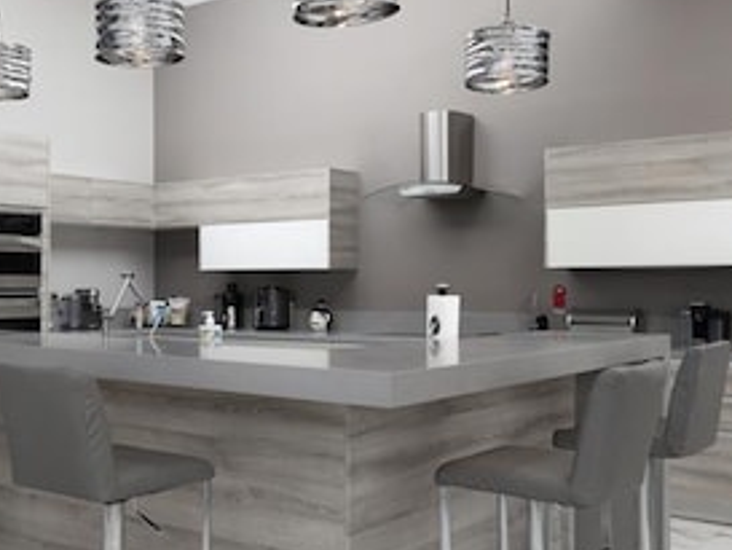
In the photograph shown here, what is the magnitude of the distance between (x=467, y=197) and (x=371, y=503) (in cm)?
397

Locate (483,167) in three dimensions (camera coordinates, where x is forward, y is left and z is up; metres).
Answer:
(6.37, -0.71, 0.66)

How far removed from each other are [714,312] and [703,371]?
2580 millimetres

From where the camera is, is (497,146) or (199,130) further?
(199,130)

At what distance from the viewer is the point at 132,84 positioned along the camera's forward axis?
25.4 feet

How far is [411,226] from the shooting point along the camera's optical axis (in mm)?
6652

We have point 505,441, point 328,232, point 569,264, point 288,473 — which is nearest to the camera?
point 288,473

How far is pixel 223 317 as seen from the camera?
729 cm

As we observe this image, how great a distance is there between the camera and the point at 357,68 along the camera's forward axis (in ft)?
22.6

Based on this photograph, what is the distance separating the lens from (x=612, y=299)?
5851 millimetres

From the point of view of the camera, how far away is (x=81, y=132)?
730 cm

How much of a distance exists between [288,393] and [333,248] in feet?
14.5

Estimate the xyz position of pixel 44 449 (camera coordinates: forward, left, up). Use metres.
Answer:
(2.27, 0.76, -0.41)

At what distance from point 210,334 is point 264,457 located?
2.58ft

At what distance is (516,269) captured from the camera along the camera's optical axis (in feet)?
20.4

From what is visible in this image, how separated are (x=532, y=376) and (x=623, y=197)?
2.90m

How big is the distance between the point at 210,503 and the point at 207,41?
5.52 m

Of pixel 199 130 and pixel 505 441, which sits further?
pixel 199 130

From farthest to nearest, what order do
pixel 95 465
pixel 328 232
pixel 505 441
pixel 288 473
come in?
pixel 328 232 → pixel 505 441 → pixel 288 473 → pixel 95 465

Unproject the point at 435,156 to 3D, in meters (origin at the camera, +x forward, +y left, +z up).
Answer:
(6.10, -0.40, 0.71)

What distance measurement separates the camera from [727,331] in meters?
5.44

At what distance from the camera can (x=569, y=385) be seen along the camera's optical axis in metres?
3.74
